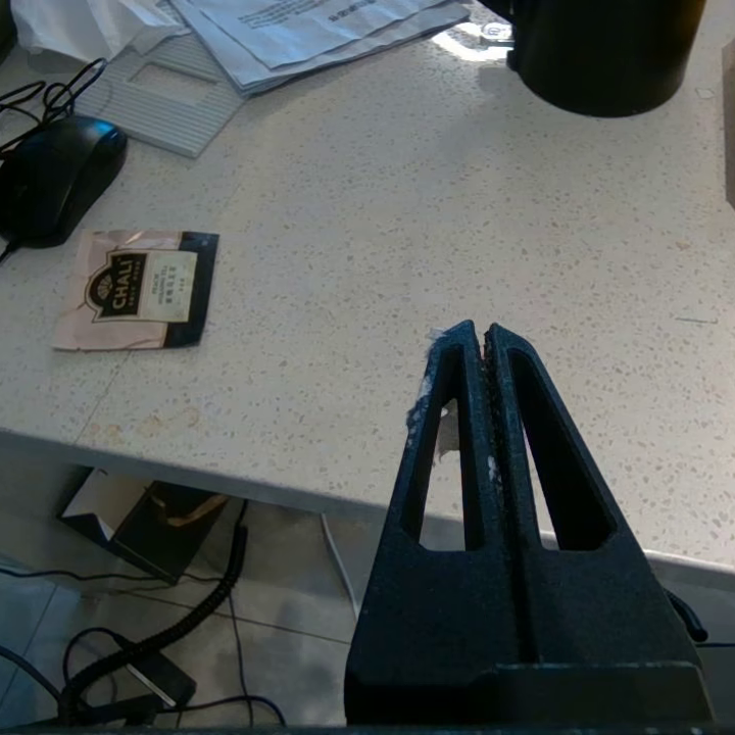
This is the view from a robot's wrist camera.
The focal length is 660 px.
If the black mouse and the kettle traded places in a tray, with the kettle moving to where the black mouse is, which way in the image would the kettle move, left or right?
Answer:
left
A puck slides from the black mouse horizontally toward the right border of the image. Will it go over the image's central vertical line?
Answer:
yes
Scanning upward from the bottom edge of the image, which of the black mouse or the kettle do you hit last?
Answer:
the kettle
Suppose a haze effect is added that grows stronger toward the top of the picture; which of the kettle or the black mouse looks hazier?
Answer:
the kettle
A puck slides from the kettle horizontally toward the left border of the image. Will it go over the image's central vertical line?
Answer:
yes
